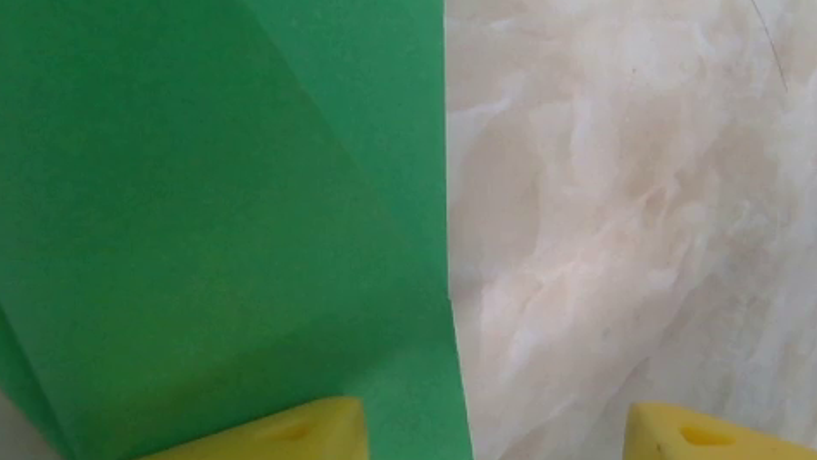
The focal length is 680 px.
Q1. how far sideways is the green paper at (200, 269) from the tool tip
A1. 3.2 cm to the left

